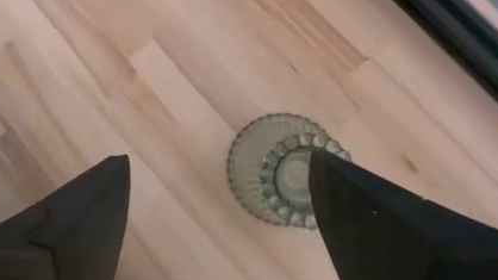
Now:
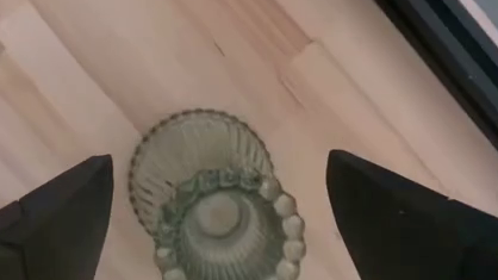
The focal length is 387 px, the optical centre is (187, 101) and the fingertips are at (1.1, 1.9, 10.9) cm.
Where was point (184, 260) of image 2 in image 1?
[286, 202]
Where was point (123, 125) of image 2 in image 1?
[222, 126]
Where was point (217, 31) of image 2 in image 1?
[291, 55]
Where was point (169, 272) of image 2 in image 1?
[280, 209]
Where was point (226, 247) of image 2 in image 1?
[306, 195]
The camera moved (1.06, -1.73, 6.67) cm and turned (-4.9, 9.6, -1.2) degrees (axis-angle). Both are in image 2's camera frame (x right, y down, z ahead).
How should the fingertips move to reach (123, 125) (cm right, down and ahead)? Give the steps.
Match in image 1: (222, 126)
Lens distortion: small
With the camera's turn undone = (222, 126) rotated by (4.9, -9.6, 1.2) degrees = (157, 93)
Parallax in x = 157 - 123 = 34 px
Pixels from centre = 157 - 187 = -30 px
Depth = (focal length * move right - pixels from centre * move ahead) / parallax = (387 * 1.06 - (-30) * 6.67) / 34 = (410.22 - (-200.1)) / 34 = 610.32 / 34 = 18.0 cm
Right of the camera = (x - centre x) * depth / focal length = (123 - 187) * 18.0 / 387 = -3.0 cm
Down from the camera = (y - centre y) * depth / focal length = (125 - 101) * 18.0 / 387 = 1.1 cm
From the fingertips = (right, down, depth) - fingertips = (-3.0, 1.1, 18.0) - (1.1, 1.9, 10.9) = (-4.1, -0.8, 7.1) cm
Between the fingers? no
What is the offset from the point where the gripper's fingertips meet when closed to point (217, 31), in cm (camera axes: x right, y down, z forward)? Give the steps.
Match in image 1: (291, 55)
Lens distortion: small
With the camera's turn undone = (291, 55) rotated by (4.9, -9.6, 1.2) degrees = (226, 24)
Parallax in x = 226 - 217 = 9 px, too small to triangulate
Depth ~ 18.8 cm
Right of the camera = (x - centre x) * depth / focal length = (217 - 187) * 18.8 / 387 = 1.5 cm
Down from the camera = (y - centre y) * depth / focal length = (31 - 101) * 18.8 / 387 = -3.4 cm
From the fingertips = (right, down, depth) - fingertips = (1.5, -3.4, 18.8) - (1.1, 1.9, 10.9) = (0.4, -5.3, 7.9) cm
Between the fingers? no
